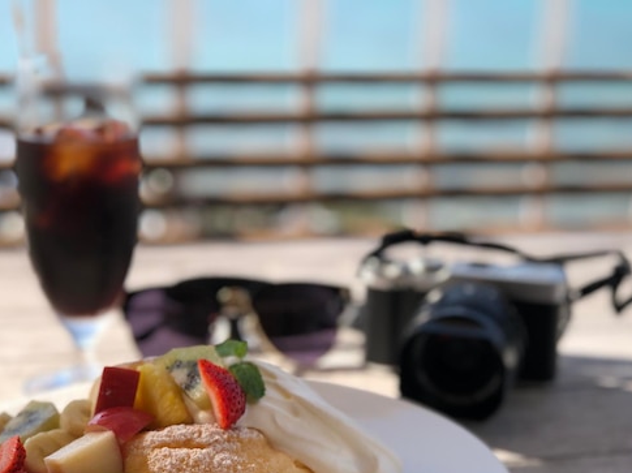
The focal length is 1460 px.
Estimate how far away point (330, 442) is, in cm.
69.2
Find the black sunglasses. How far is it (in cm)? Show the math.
Location: (232, 302)
Endpoints: (125, 313), (339, 315)
Size in pixels = √((339 − 125)² + (315 − 313)²) = 214 px
Actual size ≈ 13.3 cm
Distance = focal length × actual size / size in pixels = 1460 × 13.3 / 214 = 90.7 cm
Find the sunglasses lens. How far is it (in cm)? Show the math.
Location: (170, 318)
Endpoints: (128, 322), (216, 310)
Size in pixels = √((216 − 128)² + (322 − 310)²) = 89 px
Actual size ≈ 5.5 cm
Distance = focal length × actual size / size in pixels = 1460 × 5.5 / 89 = 90.2 cm
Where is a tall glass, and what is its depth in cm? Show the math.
Location: (78, 201)
Endpoints: (71, 84), (86, 378)
Size in pixels = √((86 − 71)² + (378 − 84)²) = 294 px
Actual size ≈ 16.6 cm
Distance = focal length × actual size / size in pixels = 1460 × 16.6 / 294 = 82.4 cm
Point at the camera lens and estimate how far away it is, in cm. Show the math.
Location: (461, 351)
Endpoints: (438, 408), (489, 286)
Size in pixels = √((489 − 438)² + (408 − 286)²) = 132 px
Actual size ≈ 7.5 cm
Distance = focal length × actual size / size in pixels = 1460 × 7.5 / 132 = 83.0 cm
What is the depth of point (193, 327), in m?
0.902
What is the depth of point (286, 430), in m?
0.679
